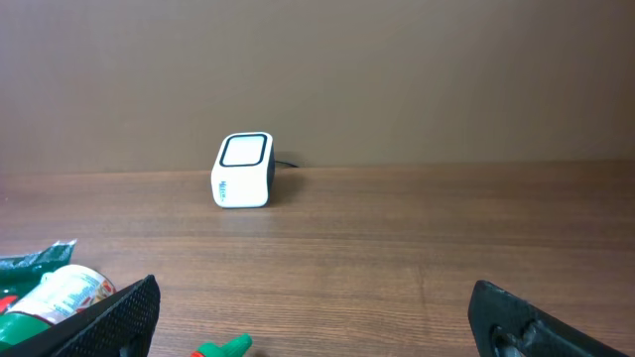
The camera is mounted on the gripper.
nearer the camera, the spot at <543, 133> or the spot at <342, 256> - the spot at <342, 256>
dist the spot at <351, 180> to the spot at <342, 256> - 20.4 centimetres
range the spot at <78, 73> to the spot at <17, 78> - 13.4 centimetres
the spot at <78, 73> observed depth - 61.1 centimetres
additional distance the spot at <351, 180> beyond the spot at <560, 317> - 28.1 centimetres
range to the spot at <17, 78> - 62.8 centimetres
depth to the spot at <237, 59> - 56.8 centimetres
